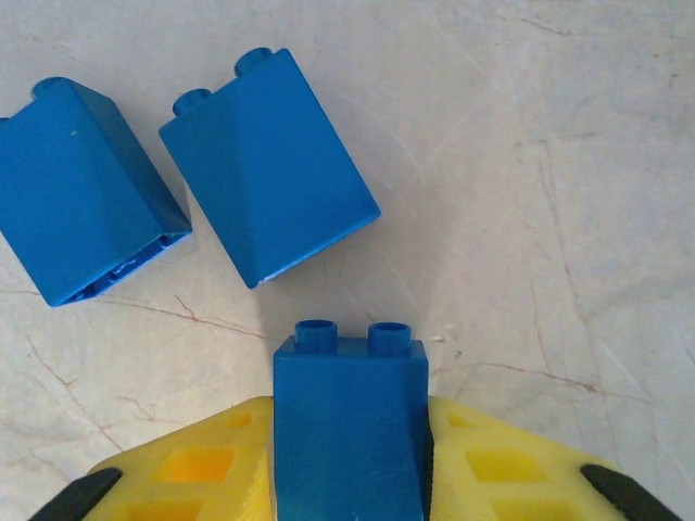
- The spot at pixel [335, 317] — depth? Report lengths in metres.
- 0.102 metres
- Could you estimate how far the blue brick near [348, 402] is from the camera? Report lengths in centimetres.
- 8.3 centimetres
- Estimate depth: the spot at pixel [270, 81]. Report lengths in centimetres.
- 8.4 centimetres
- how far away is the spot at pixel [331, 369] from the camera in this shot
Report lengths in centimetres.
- 8.3 centimetres
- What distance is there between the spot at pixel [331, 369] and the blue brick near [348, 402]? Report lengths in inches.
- 0.3 inches
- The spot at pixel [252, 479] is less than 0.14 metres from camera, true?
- yes
